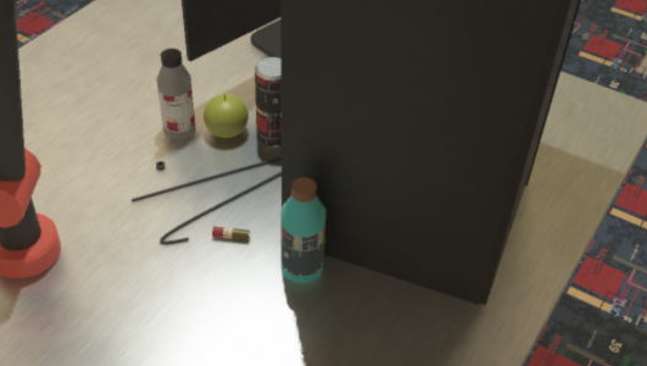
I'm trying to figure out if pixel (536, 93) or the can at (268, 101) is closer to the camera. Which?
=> Pixel (536, 93)
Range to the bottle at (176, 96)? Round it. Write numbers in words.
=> One hundred twenty-three centimetres
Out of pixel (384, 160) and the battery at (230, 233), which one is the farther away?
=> The battery at (230, 233)
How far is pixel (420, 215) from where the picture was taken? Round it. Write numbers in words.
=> One hundred one centimetres
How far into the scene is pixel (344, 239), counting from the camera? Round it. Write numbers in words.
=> One hundred nine centimetres
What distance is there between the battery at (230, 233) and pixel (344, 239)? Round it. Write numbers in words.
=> Sixteen centimetres
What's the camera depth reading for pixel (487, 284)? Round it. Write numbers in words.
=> One hundred five centimetres
